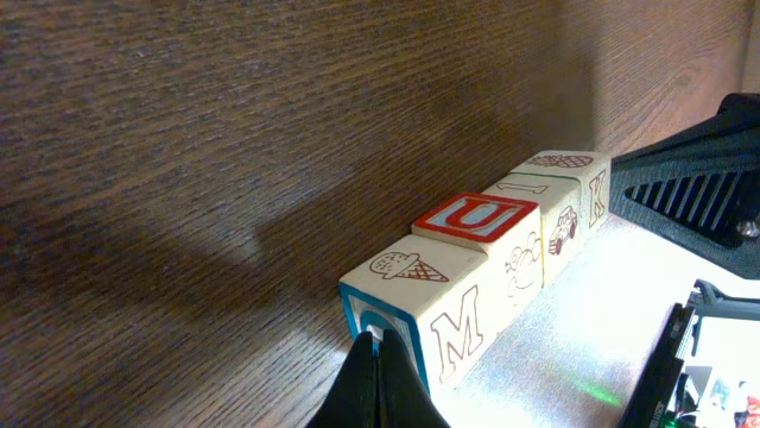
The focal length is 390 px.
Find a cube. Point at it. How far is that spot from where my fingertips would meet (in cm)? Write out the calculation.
Where the fingertips would meet: pixel (377, 351), depth ≈ 9.5 cm
Cube: pixel (552, 192), depth ≈ 13.6 cm
Forward = object depth - fingertip depth = 13.6 - 9.5 = 4.1 cm
Right of the fingertips ≈ 6.2 cm
Down from the fingertips ≈ -4.2 cm
Straight-line distance = √(forward² + right² + down²) = √(4.1² + 6.2² + (-4.2)²) = 8.5 cm
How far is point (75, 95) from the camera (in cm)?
6.4
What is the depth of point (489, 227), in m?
0.113
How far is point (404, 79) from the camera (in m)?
0.114
